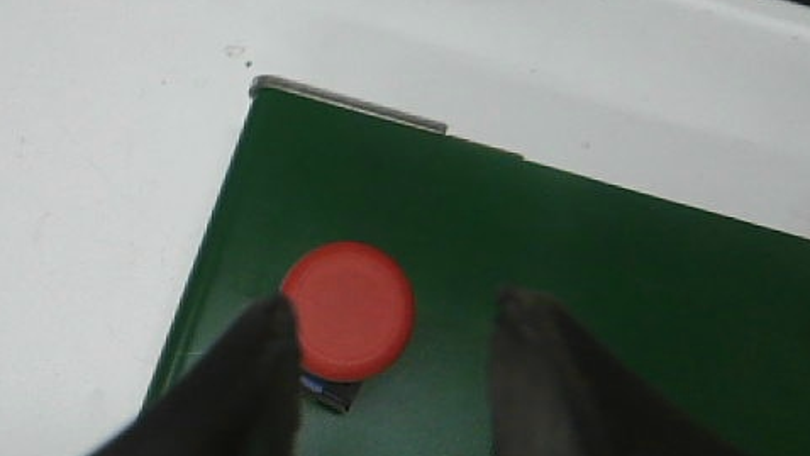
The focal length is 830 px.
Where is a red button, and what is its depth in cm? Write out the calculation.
Location: (351, 297)
Edge pixels: (334, 242), (370, 377)
Size in the image = √((370 - 334)² + (377 - 242)²) = 140 px
Actual size ≈ 4.2 cm
Distance = focal length × actual size / size in the image = 830 × 4.2 / 140 = 24.9 cm
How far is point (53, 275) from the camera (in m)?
0.358
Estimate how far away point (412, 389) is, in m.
0.292
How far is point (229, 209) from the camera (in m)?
0.309
